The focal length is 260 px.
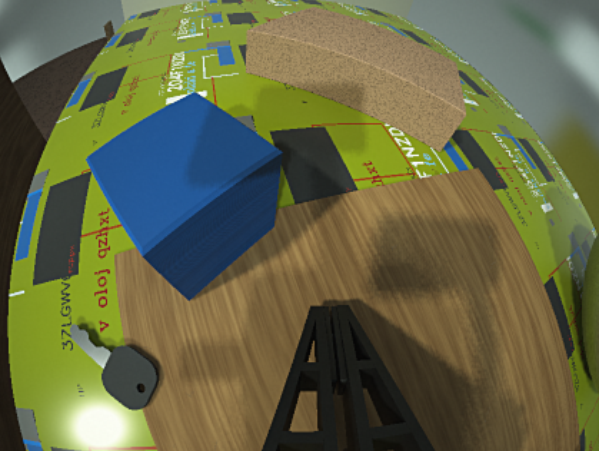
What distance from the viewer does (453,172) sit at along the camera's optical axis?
0.537 feet

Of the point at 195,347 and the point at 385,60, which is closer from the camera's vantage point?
the point at 195,347

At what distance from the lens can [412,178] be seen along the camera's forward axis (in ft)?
0.50

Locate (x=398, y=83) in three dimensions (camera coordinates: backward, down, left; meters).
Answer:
(-0.149, -0.097, -0.066)

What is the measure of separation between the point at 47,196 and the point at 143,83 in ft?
0.41

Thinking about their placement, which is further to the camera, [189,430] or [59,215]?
[59,215]

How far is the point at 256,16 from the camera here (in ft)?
0.95

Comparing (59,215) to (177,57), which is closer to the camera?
(59,215)

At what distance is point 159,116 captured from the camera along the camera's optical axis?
3.11 inches

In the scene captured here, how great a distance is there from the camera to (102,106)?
0.16 m

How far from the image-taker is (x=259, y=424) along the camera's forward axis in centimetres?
7.7

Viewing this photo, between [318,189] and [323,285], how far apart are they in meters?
0.05

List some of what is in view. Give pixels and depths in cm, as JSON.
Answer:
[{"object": "cube", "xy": [190, 189], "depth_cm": 6.5}, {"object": "key", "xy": [120, 370], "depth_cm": 7.5}, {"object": "box", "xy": [362, 70], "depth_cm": 15.3}]

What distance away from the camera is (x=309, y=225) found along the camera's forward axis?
123 millimetres

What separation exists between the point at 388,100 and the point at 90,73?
0.30 m

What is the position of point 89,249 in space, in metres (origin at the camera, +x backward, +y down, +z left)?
(-0.101, 0.010, 0.107)

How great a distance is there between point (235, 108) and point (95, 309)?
0.15 m

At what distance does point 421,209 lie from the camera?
5.50 inches
